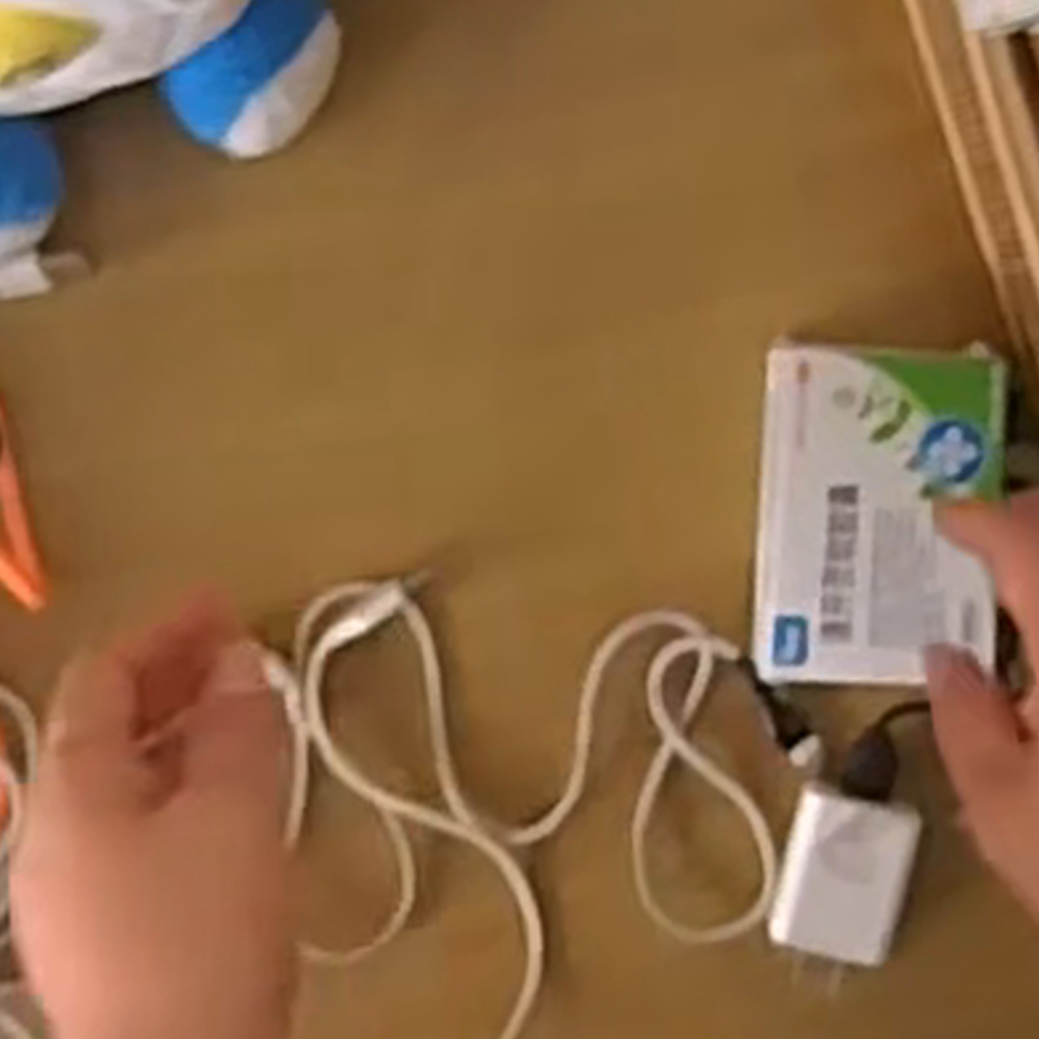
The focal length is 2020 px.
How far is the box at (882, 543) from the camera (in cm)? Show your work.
Opposite edges: (878, 348), (878, 690)
Real size ≈ 10.5 cm
Apparent size = 690 - 348 = 342 px
Depth = focal length * real size / apparent size = 2020 * 10.5 / 342 = 62.0 cm
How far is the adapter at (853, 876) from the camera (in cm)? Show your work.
Opposite edges: (864, 799), (822, 964)
Real size ≈ 5.3 cm
Apparent size = sqrt((864 - 822)^2 + (964 - 799)^2) = 170 px
Depth = focal length * real size / apparent size = 2020 * 5.3 / 170 = 63.0 cm
